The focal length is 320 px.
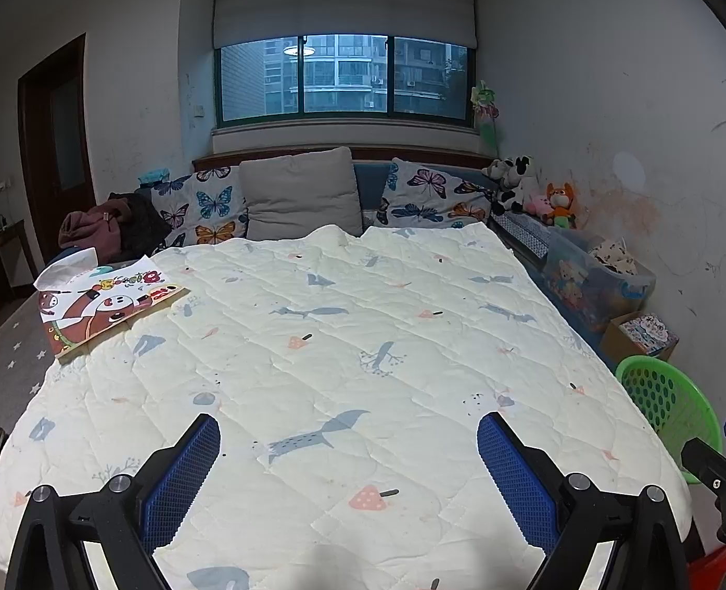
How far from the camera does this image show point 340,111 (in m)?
2.240

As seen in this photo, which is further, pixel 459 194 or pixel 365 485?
pixel 459 194

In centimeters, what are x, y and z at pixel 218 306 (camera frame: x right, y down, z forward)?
(-21.4, 1.5, 44.4)

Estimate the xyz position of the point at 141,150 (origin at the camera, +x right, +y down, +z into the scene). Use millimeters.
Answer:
(-1377, -968, 1529)

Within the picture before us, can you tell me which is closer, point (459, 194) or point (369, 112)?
point (459, 194)

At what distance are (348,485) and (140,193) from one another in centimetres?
197.3

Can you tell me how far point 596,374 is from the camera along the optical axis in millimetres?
324

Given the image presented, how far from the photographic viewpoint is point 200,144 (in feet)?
6.161

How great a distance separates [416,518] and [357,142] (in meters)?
2.397

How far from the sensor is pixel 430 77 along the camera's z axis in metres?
2.129

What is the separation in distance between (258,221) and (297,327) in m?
1.354

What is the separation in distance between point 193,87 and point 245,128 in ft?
1.800

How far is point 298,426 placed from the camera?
26.7cm

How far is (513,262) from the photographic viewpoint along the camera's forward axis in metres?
0.591

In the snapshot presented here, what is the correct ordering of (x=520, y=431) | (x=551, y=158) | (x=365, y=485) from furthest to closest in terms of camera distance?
(x=551, y=158) > (x=520, y=431) > (x=365, y=485)

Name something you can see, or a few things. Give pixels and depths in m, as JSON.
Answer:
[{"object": "cream quilted mat", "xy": [347, 337], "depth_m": 0.385}]

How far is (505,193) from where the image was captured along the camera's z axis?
1649 millimetres

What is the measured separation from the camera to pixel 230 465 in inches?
8.82
